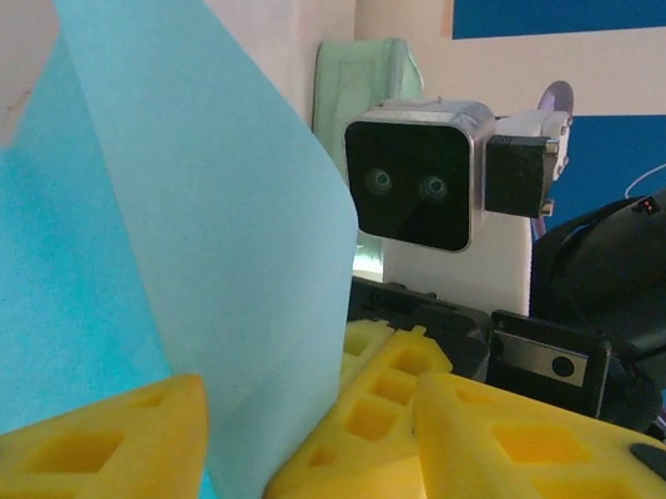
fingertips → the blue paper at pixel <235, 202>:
0.04 metres
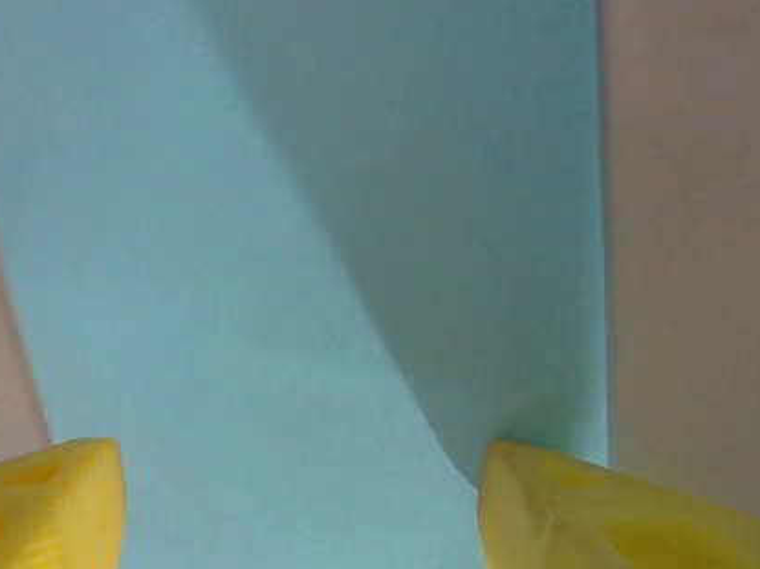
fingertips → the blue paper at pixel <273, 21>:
0.06 metres
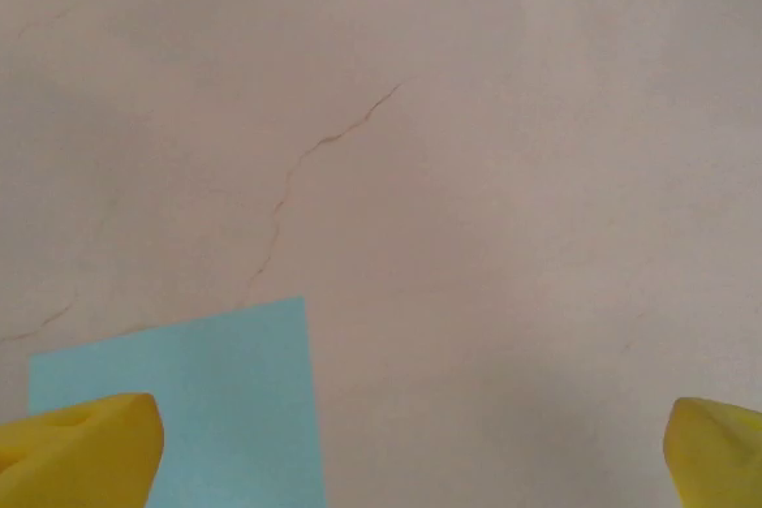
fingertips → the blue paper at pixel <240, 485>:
0.19 metres
